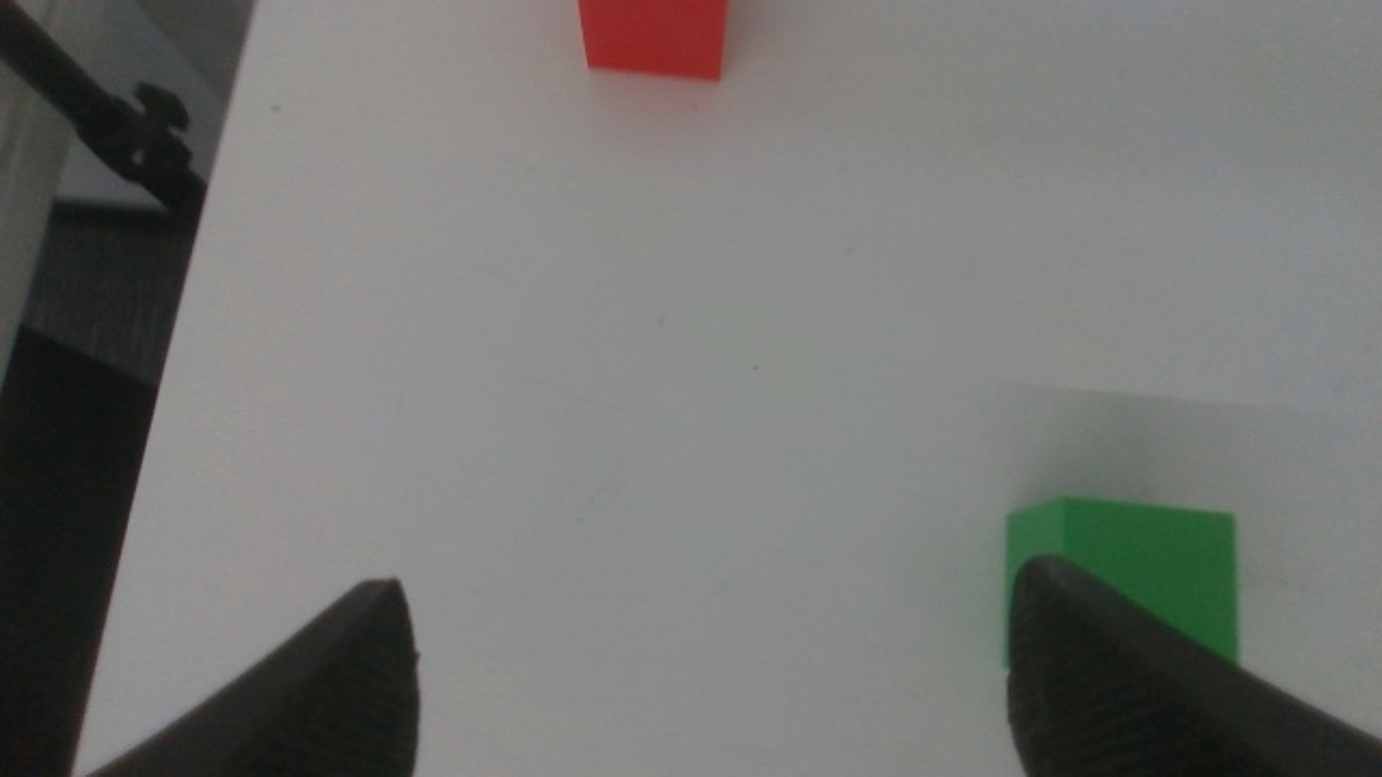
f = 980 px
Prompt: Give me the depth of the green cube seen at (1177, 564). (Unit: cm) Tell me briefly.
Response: Looks like 27.2 centimetres.

